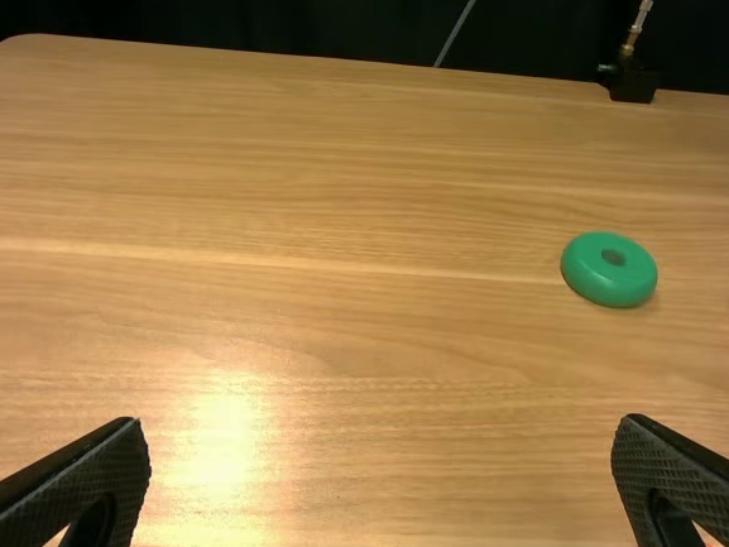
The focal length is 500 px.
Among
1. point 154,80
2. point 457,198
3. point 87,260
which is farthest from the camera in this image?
point 154,80

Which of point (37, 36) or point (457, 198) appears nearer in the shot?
point (457, 198)

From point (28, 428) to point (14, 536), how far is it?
0.198 metres

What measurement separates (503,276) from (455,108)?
0.246 metres

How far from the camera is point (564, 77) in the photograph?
2.270 ft

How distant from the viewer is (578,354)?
27.2 centimetres

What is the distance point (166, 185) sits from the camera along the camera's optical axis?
14.36 inches

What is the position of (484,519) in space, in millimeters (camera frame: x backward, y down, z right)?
(-202, 102, 50)

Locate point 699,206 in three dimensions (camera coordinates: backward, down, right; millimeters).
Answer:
(-393, -55, 273)

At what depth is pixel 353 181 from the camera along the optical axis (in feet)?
1.261

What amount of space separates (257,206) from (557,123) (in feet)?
1.042

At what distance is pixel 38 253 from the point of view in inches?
11.96

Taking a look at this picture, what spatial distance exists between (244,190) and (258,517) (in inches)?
9.28

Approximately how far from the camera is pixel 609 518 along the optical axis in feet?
0.675

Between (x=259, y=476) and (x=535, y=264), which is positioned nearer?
(x=259, y=476)

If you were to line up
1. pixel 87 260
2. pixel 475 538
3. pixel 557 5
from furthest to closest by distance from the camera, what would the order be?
pixel 557 5
pixel 87 260
pixel 475 538

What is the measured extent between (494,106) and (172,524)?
462 mm

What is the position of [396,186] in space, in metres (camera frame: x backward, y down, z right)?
(-0.384, -0.068, 0.025)

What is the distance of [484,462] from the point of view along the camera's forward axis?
0.726 feet

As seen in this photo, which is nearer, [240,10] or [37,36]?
[37,36]

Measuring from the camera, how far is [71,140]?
0.402 meters

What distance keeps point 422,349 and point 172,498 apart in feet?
0.452

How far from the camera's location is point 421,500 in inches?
8.16
